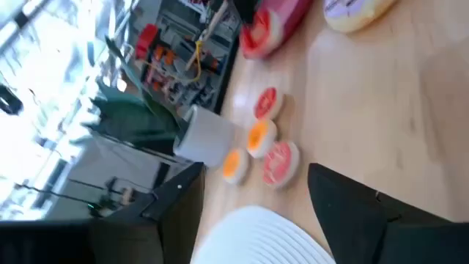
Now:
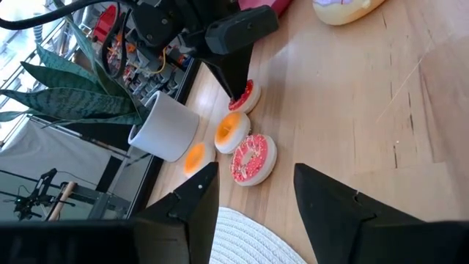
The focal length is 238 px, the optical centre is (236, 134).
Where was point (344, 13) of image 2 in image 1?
[352, 22]
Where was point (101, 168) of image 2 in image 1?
[152, 173]
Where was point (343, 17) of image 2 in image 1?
[352, 26]
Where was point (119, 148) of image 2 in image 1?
[166, 154]
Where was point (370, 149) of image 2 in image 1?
[378, 151]
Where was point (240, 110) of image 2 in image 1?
[266, 118]
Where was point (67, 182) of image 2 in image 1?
[125, 188]
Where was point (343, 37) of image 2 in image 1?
[354, 44]
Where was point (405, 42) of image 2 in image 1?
[409, 48]
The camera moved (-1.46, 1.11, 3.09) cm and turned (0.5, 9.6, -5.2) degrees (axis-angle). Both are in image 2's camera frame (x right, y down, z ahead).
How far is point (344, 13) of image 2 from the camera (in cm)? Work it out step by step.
Same point in image 1: (352, 22)
Lens distortion: small
Corrected for the turn = (352, 22) rotated by (-0.5, -9.6, 5.2) degrees = (314, 40)
Parallax in x = 314 - 344 = -30 px
Pixels from centre = 314 - 236 = 78 px
Depth = (focal length × move right - pixels from centre × move ahead) / parallax = (238 × (-1.46) - 78 × 3.09) / (-30) = (-347.48 - 241.02) / (-30) = -588.5 / (-30) = 19.6 cm
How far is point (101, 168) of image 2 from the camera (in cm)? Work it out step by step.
Same point in image 1: (152, 173)
Lens distortion: small
Corrected for the turn = (152, 173) rotated by (-0.5, -9.6, 5.2) degrees = (100, 168)
Parallax in x = 100 - 101 = -1 px, too small to triangulate
Depth by eye ≈ 372.0 cm
